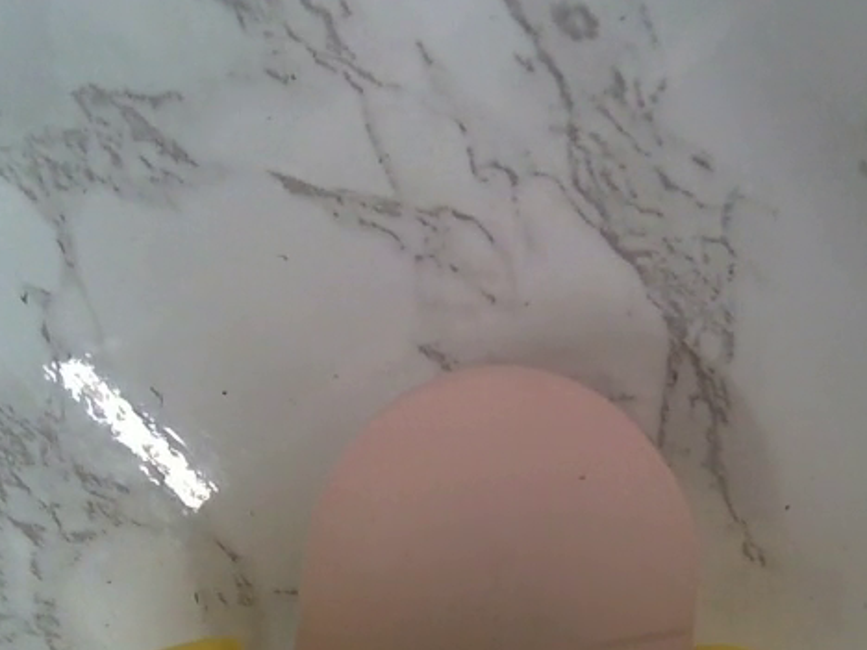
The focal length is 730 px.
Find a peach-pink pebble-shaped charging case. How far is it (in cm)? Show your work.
Position in the image: (497, 595)
Opposite edges: (300, 597), (695, 609)
Span in the image = √((695 - 300)² + (609 - 597)²) = 395 px
True span ≈ 4.2 cm
Depth = focal length · true span / span in the image = 730 · 4.2 / 395 = 7.8 cm
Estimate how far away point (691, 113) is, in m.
0.089
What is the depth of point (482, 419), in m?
0.079
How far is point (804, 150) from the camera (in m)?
0.089
